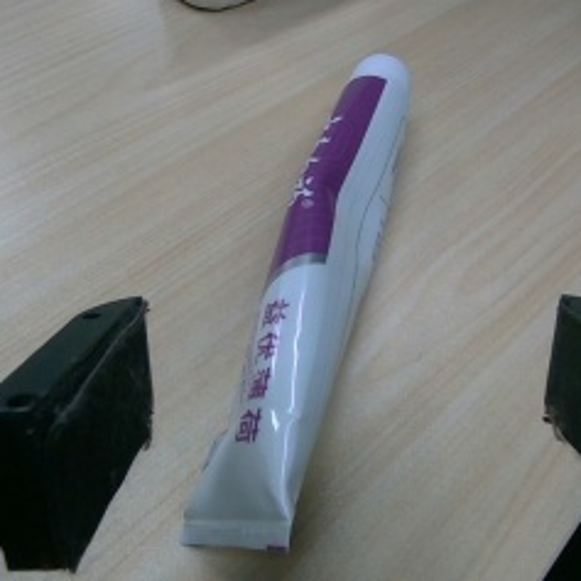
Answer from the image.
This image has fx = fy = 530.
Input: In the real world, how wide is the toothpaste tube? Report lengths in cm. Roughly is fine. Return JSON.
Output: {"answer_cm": 3}
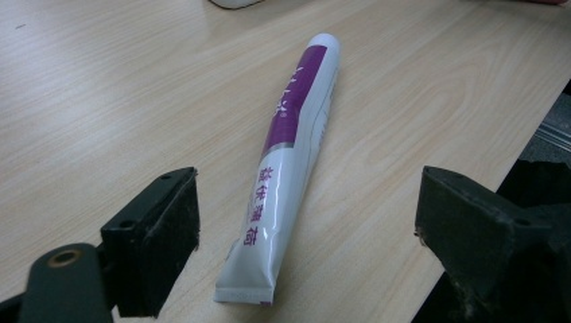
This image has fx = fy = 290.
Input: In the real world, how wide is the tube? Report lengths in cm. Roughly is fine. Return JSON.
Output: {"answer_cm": 3}
